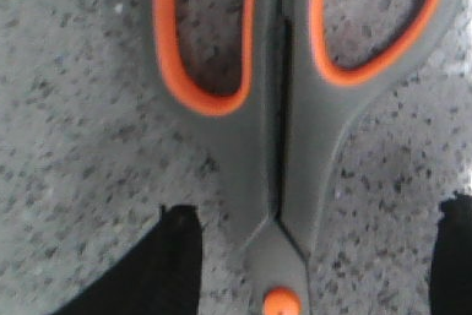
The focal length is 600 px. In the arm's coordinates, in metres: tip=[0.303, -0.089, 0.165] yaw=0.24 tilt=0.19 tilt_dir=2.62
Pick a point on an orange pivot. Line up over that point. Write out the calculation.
Orange pivot: at (282, 308)
Spot straight below the gripper: (336, 173)
Gap right in the picture ~ -0.013 m
Gap up in the picture ~ -0.038 m
Picture right, in the arm's axes = (cos(yaw), sin(yaw)) = (cos(0.24), sin(0.24)) = (0.971, 0.238)
Picture up, in the arm's axes = (-sin(yaw), cos(yaw)) = (-0.238, 0.971)
Move = gap right * picture right + gap up * picture up = -0.013 * (0.971, 0.238) + (-0.038) * (-0.238, 0.971) = (-0.004, -0.040) m
New position = tip + move = (0.303, -0.089) + (-0.004, -0.040) = (0.299, -0.129) m
Length of the move = sqrt((-0.004)**2 + (-0.040)**2) = 0.040 m
Lined up before the move (within 0.02 m)? 0.040 >= 0.02, so no
